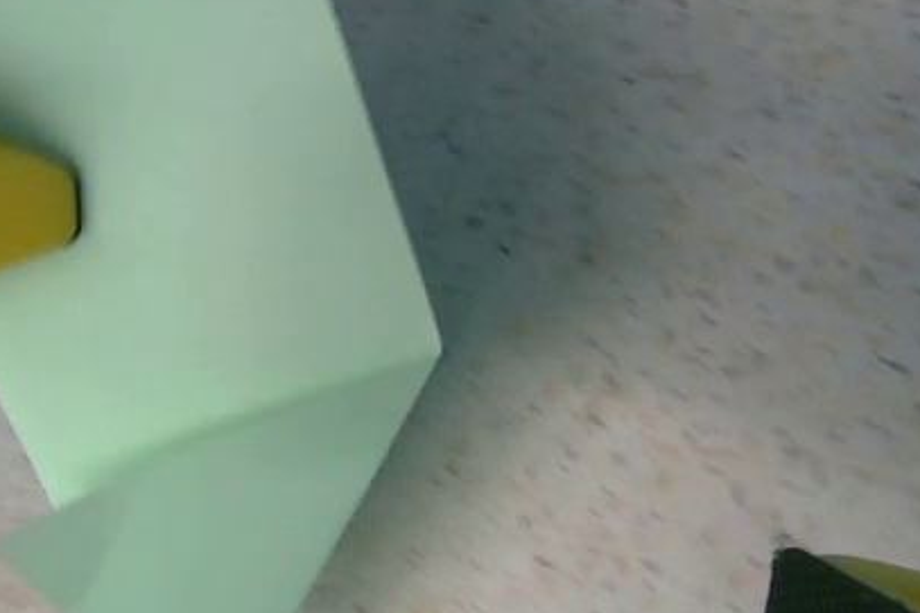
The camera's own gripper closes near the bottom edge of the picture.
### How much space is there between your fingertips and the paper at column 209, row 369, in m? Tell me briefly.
It measures 0.084 meters.

